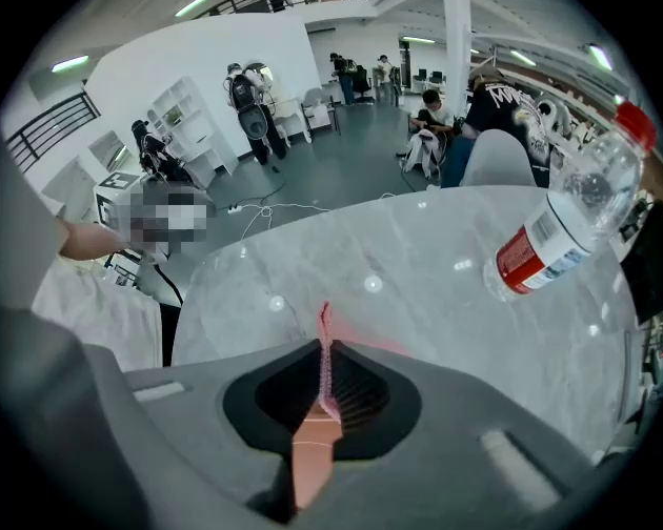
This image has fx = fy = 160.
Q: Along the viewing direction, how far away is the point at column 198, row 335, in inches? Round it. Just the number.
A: 8
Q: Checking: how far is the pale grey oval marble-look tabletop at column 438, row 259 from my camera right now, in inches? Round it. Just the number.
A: 7
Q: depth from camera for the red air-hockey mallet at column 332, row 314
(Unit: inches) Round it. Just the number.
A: no red air-hockey mallet in this image
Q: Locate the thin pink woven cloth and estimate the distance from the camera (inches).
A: column 324, row 359, 4 inches
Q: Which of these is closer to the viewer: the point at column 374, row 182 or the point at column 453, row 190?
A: point at column 453, row 190
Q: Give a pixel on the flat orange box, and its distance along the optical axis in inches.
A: not in view
